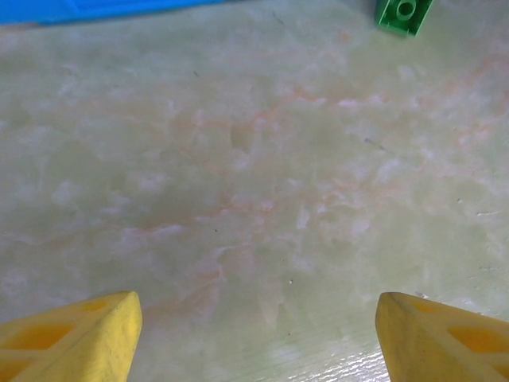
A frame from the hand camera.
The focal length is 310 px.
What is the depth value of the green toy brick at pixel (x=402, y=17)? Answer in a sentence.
That's 235 millimeters.
